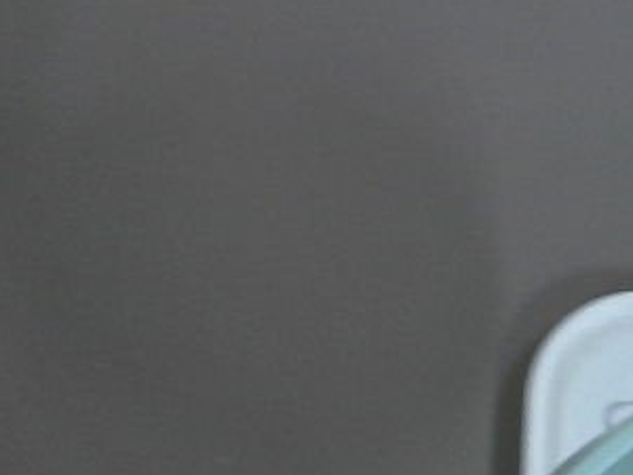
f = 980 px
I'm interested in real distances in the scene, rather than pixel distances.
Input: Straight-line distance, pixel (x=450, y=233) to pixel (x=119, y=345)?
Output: Somewhere around 10.9 centimetres.
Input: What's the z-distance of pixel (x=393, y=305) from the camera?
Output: Maybe 30.8 centimetres.
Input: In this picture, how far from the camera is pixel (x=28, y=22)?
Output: Approximately 30.6 centimetres.
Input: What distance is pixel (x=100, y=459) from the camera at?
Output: About 29.9 centimetres from the camera.
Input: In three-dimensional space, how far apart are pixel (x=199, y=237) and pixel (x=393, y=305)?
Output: I get 6.4 centimetres.
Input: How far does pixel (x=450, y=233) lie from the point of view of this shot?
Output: It's roughly 31.1 centimetres from the lens.
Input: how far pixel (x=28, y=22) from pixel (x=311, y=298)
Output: About 12.0 centimetres apart.
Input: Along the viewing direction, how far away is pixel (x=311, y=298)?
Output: Estimated at 30.7 centimetres.
